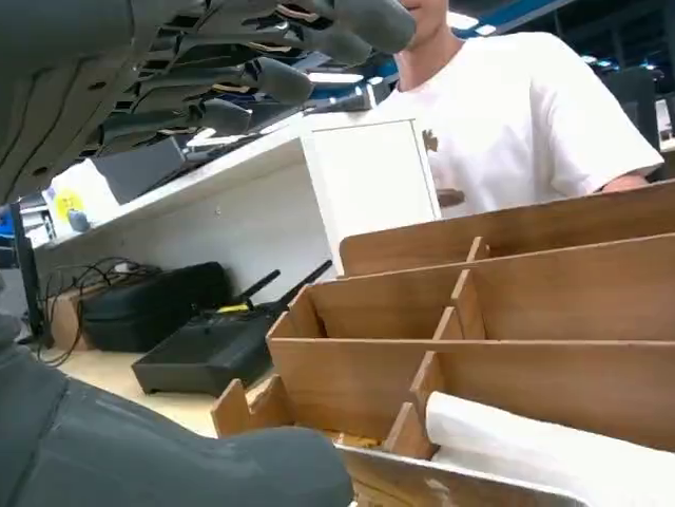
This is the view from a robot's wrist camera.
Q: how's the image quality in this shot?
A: it's brightly lit but a bit soft, with the white shirt looking washed out.
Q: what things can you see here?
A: wooden organizer, white roll, black device with antennas, black case, cables, person, robot hand
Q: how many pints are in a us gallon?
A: 8 pints
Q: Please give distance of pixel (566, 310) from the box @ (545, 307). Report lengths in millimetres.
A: 8
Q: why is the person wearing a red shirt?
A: the shirt is actually white
